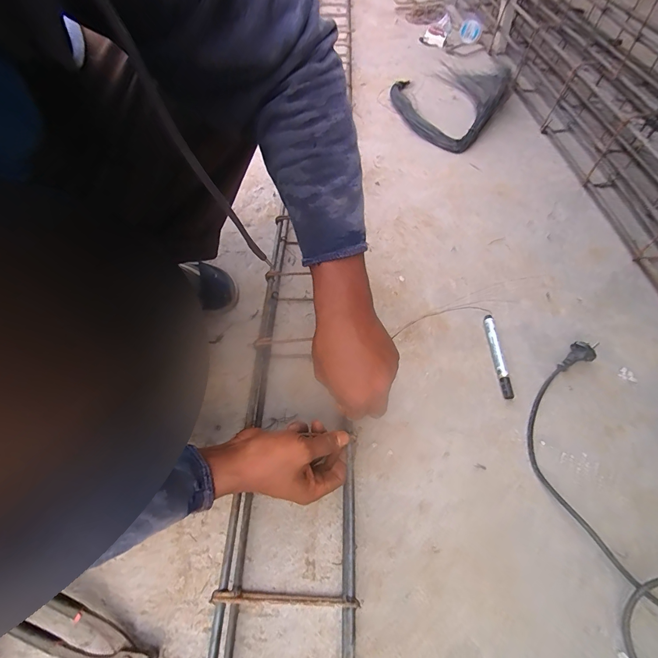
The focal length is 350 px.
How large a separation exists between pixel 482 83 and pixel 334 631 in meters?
1.361

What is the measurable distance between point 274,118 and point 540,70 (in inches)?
44.09

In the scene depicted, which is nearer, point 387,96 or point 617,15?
point 617,15

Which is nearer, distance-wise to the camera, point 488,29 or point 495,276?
point 495,276

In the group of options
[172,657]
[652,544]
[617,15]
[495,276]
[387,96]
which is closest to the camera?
[172,657]

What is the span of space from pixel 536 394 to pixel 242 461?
0.427 m

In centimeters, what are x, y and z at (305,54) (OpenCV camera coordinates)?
(-2.0, -22.8, 29.2)

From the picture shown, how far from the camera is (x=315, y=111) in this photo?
31.0cm

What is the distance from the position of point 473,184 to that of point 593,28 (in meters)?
0.497

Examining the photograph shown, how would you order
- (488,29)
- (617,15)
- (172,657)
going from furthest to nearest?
(488,29), (617,15), (172,657)

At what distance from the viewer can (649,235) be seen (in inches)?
26.20

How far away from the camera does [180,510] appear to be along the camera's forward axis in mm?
330

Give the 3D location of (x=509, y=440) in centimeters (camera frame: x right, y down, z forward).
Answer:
(25.1, 15.5, 48.6)

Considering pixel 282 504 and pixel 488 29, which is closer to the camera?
pixel 282 504

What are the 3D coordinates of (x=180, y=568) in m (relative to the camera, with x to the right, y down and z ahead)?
(-0.177, 0.286, 0.417)

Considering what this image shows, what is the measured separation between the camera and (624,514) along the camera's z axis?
0.428 meters

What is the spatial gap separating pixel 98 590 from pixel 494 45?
169.4 centimetres

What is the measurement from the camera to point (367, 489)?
45.4cm

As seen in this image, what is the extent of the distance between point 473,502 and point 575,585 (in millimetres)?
127

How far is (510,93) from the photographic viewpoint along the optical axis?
1035mm

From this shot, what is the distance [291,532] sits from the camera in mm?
433

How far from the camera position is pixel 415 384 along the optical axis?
52.9 cm

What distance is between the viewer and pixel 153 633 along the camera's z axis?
383 mm
